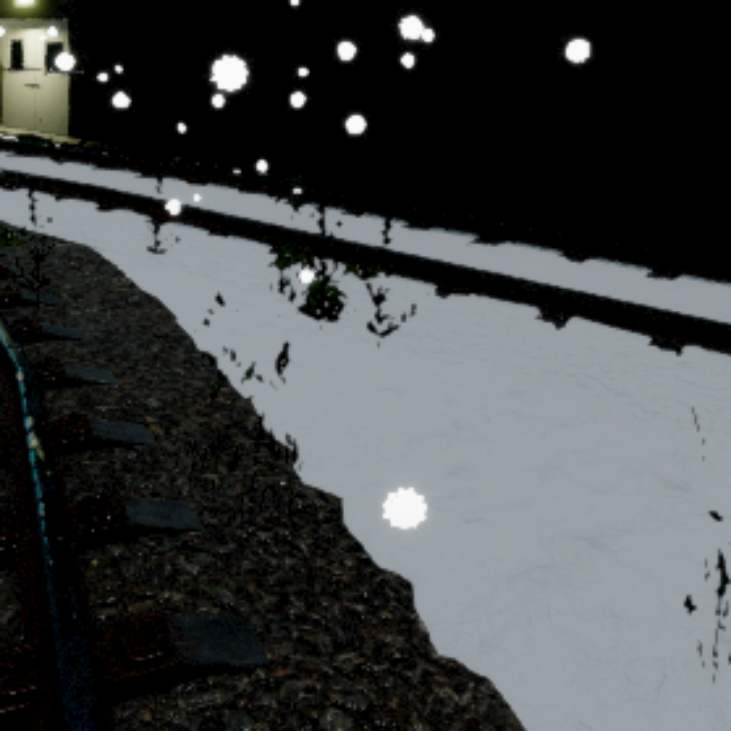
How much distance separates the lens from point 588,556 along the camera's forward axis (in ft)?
11.1

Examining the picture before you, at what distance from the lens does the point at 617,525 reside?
11.8 ft

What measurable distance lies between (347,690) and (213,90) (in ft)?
44.3

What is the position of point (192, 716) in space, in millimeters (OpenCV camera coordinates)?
(-430, 865, 2441)

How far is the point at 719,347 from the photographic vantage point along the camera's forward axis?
538 cm

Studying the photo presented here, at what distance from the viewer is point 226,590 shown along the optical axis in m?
2.98

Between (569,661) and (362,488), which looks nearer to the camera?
(569,661)

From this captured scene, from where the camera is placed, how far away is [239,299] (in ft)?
21.8

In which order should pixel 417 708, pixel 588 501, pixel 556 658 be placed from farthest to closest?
pixel 588 501
pixel 556 658
pixel 417 708

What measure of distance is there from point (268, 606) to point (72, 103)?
1691 cm

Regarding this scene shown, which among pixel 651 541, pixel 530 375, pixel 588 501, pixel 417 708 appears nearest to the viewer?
pixel 417 708

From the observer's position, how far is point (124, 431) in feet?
13.1

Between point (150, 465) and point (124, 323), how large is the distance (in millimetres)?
2220

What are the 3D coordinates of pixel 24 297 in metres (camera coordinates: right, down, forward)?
(-2.25, -0.50, 5.80)

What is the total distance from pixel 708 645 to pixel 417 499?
114cm

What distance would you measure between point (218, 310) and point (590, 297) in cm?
271

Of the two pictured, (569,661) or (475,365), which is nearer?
(569,661)

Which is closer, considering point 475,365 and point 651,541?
point 651,541

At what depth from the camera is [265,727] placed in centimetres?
243

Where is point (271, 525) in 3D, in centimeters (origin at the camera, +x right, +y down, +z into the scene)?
(-35, 57, 345)

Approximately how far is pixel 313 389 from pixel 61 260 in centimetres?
348

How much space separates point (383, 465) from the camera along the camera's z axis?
13.3 ft

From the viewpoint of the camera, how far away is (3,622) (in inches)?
110
